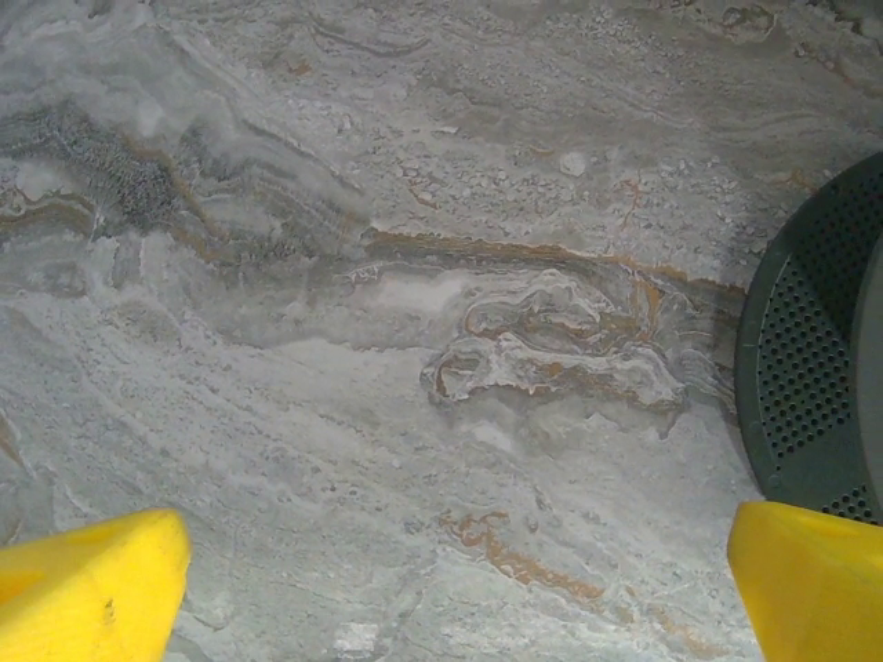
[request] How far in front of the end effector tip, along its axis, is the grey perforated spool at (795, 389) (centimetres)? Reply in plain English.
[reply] For the fingertips to be even with the grey perforated spool at (795, 389), the arm must advance 11.6 cm.
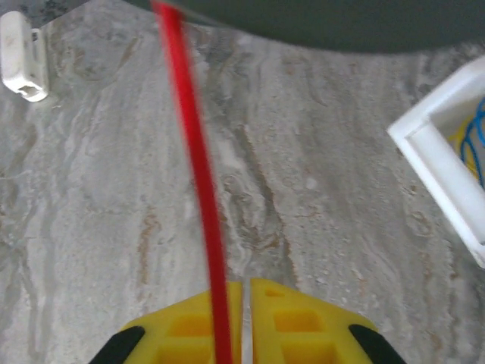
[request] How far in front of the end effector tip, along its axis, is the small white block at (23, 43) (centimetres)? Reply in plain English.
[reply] For the fingertips to be even with the small white block at (23, 43), the arm must advance 30.2 cm.
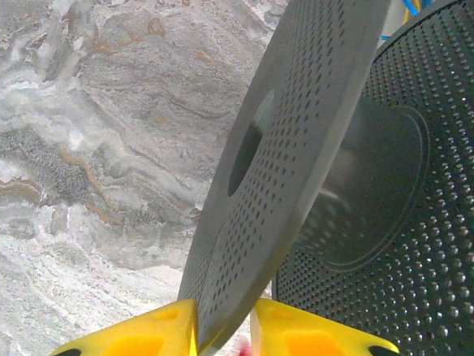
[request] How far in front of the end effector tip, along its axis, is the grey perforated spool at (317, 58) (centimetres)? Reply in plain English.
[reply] For the fingertips to be even with the grey perforated spool at (317, 58), the arm must advance 2.4 cm.
